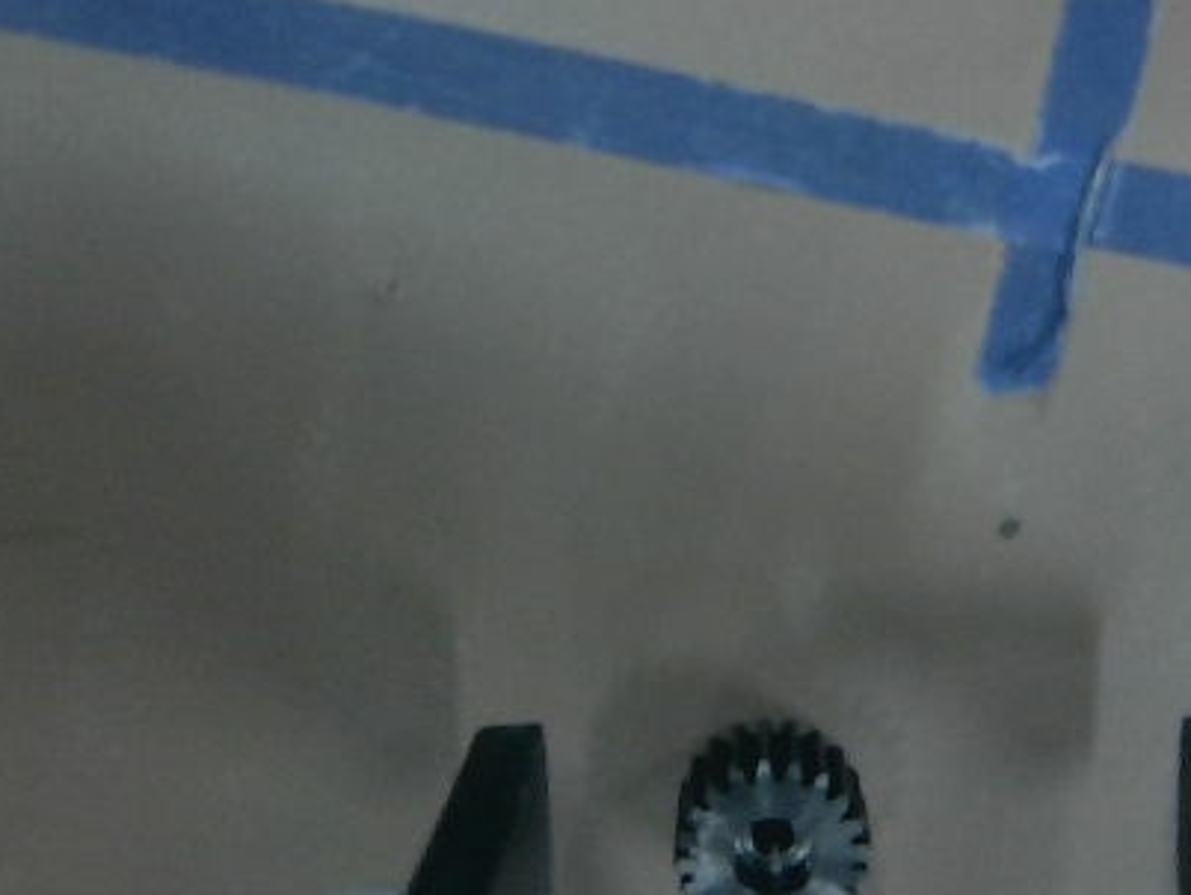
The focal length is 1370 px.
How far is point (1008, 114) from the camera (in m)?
0.150
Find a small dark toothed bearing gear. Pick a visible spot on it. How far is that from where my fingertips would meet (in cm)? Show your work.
Where the fingertips would meet: pixel (858, 777), depth ≈ 16.0 cm
Small dark toothed bearing gear: pixel (774, 819), depth ≈ 15.5 cm
Ahead = object depth − fingertip depth = 15.5 − 16.0 = -0.5 cm
Right of the fingertips ≈ -1.0 cm
Down from the fingertips ≈ 0.3 cm
Distance = √(ahead² + right² + down²) = √((-0.5)² + (-1.0)² + 0.3²) = 1.2 cm
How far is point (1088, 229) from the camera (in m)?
0.151
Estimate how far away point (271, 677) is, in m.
0.159
